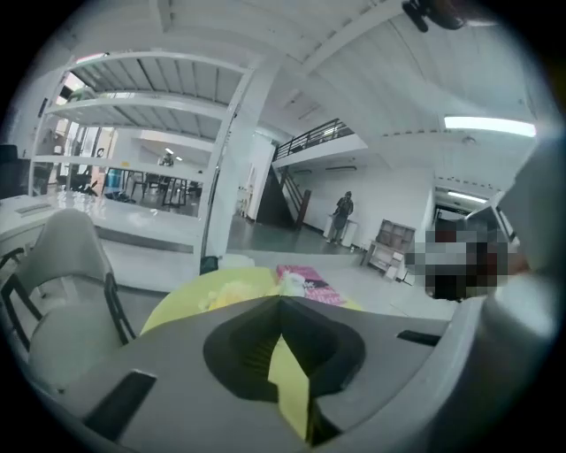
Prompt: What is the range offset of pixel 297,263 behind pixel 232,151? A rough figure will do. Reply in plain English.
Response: Behind pixel 232,151, at a greater camera distance, sits pixel 297,263, by 1.0 meters.

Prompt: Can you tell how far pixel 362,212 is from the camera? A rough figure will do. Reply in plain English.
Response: Pixel 362,212 lies at roughly 3.6 meters from the camera.

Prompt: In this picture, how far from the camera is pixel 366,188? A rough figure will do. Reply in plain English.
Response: Along the camera's viewing axis, pixel 366,188 is 3.6 meters out.

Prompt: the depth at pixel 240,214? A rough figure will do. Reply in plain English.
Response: From where the picture was taken, pixel 240,214 is about 4.1 meters away.

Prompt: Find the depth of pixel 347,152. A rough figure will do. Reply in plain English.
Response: The distance between the lens and pixel 347,152 is 3.1 meters.

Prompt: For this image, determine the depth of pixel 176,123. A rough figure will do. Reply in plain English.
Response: The distance from the camera to pixel 176,123 is 0.8 meters.

